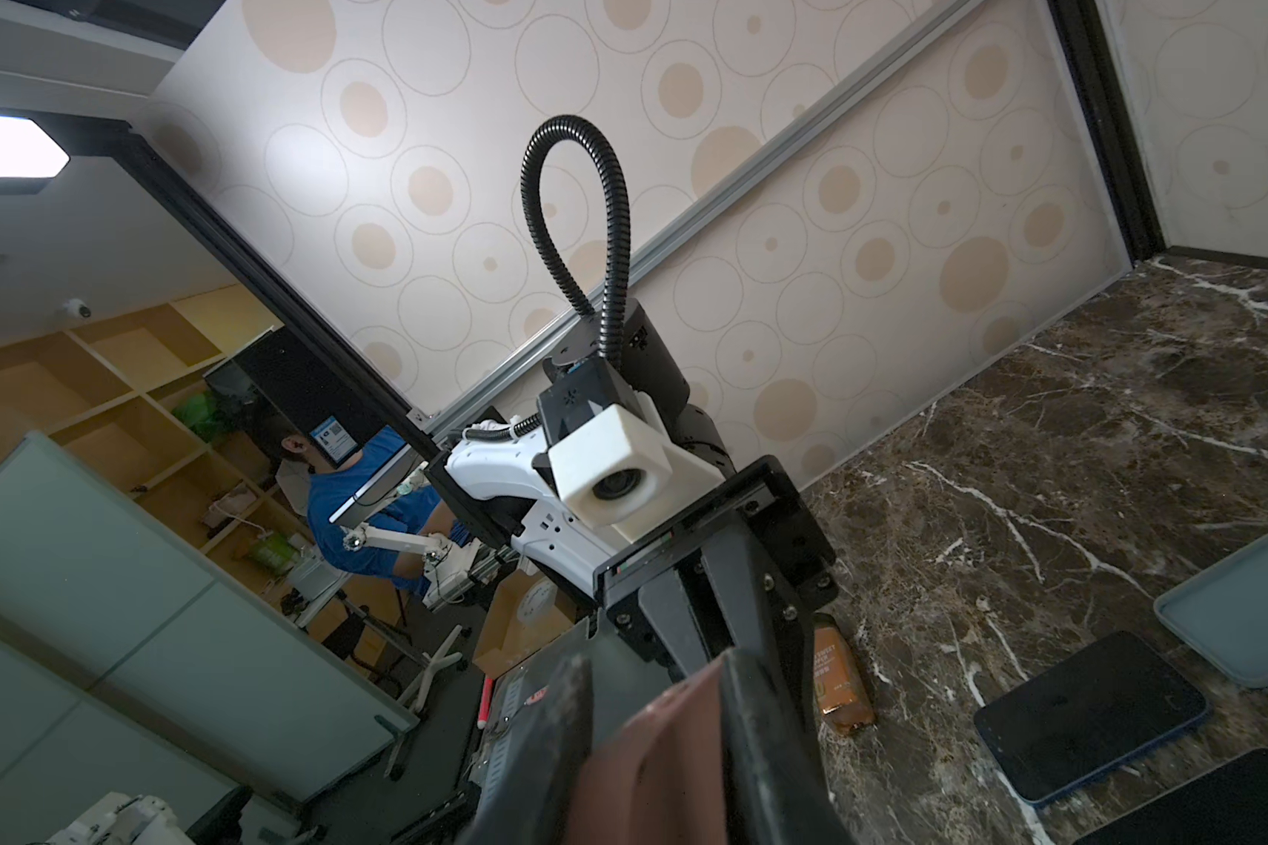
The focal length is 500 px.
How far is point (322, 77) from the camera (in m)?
0.616
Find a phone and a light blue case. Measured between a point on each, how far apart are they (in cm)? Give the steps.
Phone: pixel (1113, 701), depth ≈ 38.4 cm
Light blue case: pixel (1251, 624), depth ≈ 37.0 cm
Offset across the image ≈ 11.0 cm
Depth offset = 38.4 - 37.0 = 1.4 cm
Straight-line distance = √(offset across the image² + depth offset²) = √(11.0² + 1.4²) = 11.1 cm
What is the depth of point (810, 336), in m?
0.770
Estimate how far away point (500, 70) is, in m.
0.626
